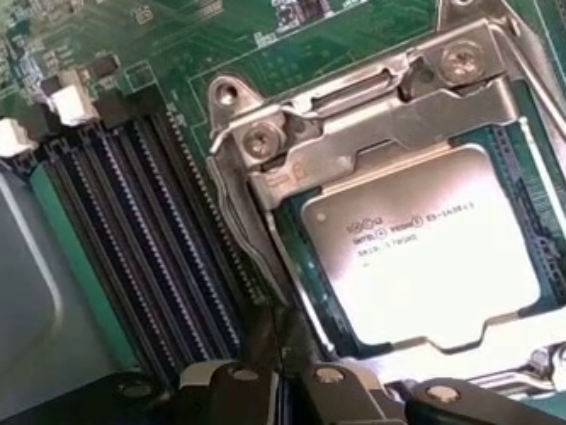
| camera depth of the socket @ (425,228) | 15 cm |
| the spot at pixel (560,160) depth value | 14 cm |
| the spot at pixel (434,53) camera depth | 14 cm |
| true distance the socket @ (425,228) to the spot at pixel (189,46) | 7 cm |
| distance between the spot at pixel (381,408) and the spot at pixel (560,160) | 7 cm |
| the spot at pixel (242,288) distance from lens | 17 cm |
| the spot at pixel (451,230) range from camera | 15 cm |
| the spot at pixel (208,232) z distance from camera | 17 cm |
